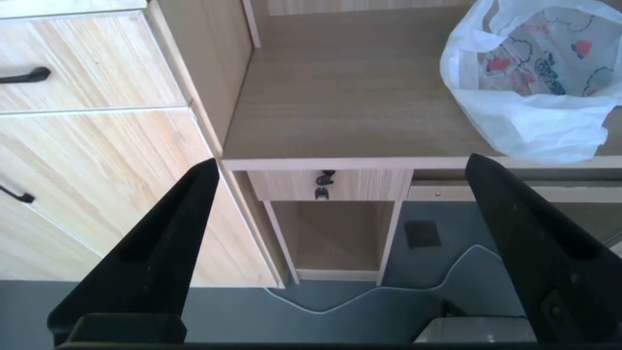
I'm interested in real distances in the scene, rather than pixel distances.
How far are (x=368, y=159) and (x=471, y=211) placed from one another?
2.728 feet

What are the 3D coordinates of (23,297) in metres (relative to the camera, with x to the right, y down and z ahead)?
(-0.927, 0.380, 1.019)

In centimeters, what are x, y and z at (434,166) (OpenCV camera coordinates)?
(18.4, -1.6, 50.3)

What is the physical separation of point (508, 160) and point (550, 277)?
0.463 m

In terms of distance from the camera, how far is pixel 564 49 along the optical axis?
55.4 centimetres

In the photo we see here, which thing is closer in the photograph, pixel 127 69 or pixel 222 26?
pixel 127 69

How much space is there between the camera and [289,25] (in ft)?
2.465

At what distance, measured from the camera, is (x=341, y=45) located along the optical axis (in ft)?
2.263

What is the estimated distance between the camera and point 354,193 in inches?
23.35

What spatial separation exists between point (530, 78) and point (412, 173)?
0.279 m

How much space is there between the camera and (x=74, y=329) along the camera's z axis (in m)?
0.065

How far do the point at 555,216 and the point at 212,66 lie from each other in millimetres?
482

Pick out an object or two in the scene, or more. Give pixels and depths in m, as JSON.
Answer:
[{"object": "bag", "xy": [534, 79], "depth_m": 0.578}]

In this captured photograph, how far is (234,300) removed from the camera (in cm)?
101.8

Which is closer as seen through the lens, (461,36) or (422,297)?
(461,36)

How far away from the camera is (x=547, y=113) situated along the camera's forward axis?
431 millimetres

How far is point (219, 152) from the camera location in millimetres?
515

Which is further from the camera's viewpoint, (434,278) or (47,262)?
(434,278)
